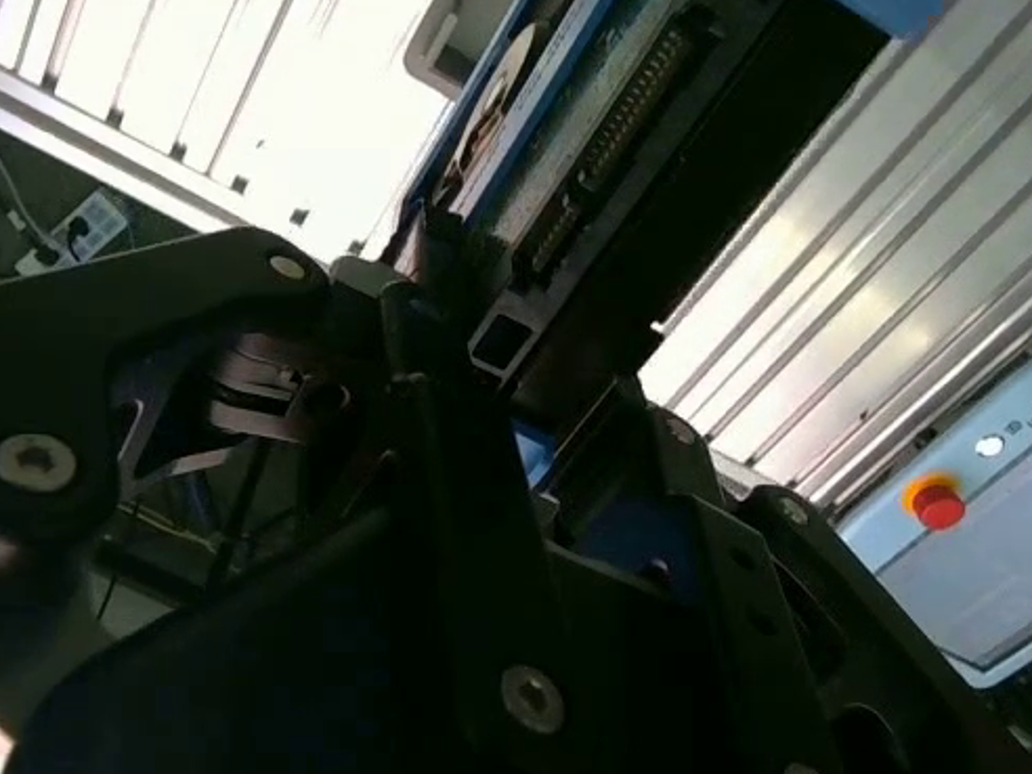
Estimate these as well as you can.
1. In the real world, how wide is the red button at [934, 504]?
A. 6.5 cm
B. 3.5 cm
B.
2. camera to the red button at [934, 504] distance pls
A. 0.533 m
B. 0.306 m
A.
